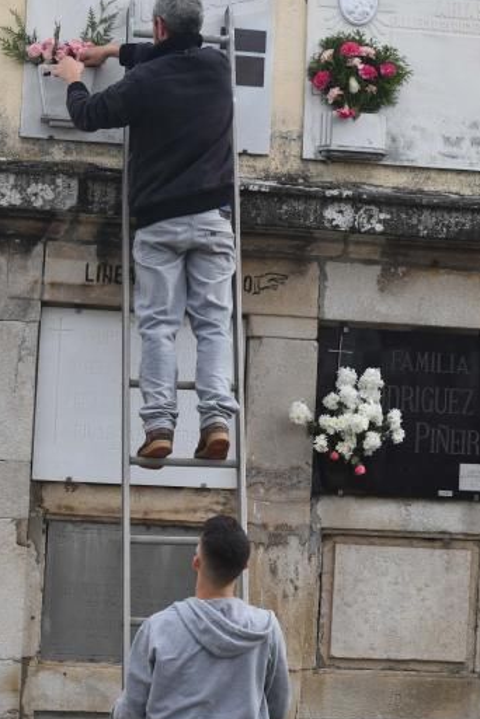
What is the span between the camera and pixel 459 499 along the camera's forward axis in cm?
1594

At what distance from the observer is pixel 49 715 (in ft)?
50.3

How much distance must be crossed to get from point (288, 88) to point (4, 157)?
1409 millimetres

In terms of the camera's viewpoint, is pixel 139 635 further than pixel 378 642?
No

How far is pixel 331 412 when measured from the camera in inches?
617

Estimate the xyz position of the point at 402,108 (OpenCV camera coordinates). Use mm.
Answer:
(755, -1170, 15879)

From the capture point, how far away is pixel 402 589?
1584 centimetres

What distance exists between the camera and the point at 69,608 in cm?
1542

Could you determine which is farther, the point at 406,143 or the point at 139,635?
the point at 406,143

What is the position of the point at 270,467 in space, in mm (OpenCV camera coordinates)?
(138, 493, 15539)

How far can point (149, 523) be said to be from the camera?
15512 millimetres

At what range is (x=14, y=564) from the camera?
15119mm

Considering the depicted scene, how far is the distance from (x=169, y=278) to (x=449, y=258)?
7.73 ft

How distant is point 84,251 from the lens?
15.3 m

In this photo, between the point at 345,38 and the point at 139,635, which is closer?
the point at 139,635

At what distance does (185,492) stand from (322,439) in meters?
0.67

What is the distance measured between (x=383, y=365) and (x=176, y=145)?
2.50m

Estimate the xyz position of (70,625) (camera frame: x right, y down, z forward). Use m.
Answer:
(-0.77, 1.21, 15.42)

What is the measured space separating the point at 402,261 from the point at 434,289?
213 millimetres

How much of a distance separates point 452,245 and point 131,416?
1676mm

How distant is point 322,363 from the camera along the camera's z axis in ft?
51.7
